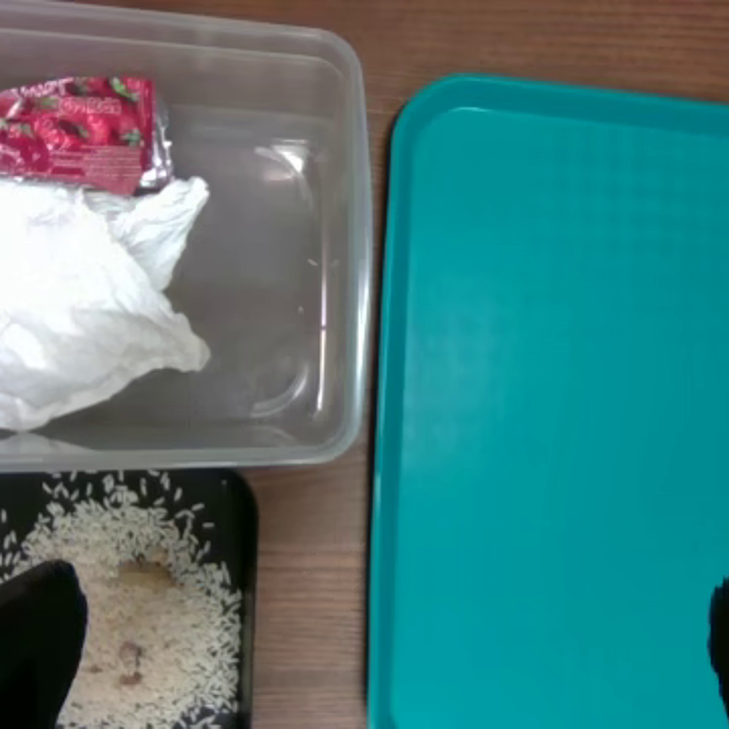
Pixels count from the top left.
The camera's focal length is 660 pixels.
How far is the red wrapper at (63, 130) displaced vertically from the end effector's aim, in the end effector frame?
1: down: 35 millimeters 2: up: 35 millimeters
2

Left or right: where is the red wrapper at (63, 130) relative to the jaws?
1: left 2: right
1

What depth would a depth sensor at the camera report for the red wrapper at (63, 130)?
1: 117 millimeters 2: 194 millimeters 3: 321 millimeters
3

